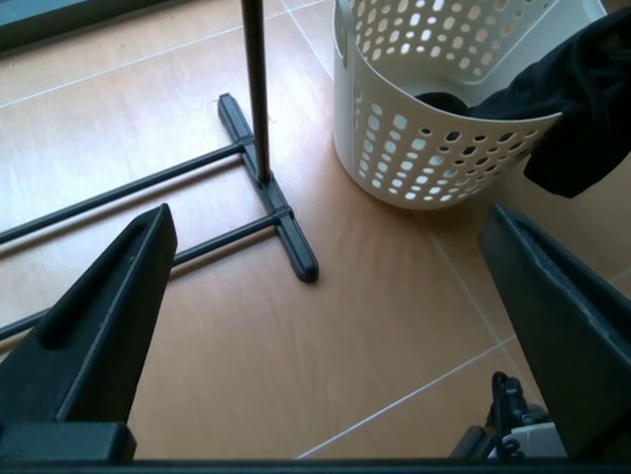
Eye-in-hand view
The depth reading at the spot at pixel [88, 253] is 26.7 inches.
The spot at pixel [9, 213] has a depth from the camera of 27.0 inches.
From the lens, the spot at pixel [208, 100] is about 31.5 inches away.
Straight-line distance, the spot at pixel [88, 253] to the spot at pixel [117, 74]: 14.1 inches.
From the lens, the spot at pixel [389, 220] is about 29.6 inches away.
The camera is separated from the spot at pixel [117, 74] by 31.5 inches.
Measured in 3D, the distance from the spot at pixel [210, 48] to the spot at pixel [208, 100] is 5.0 inches.
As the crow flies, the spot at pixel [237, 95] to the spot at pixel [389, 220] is 14.6 inches.
